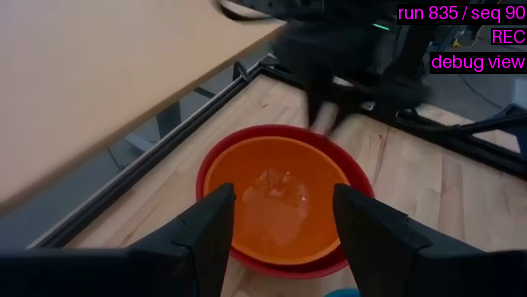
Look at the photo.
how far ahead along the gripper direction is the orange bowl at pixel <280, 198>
approximately 31.3 centimetres
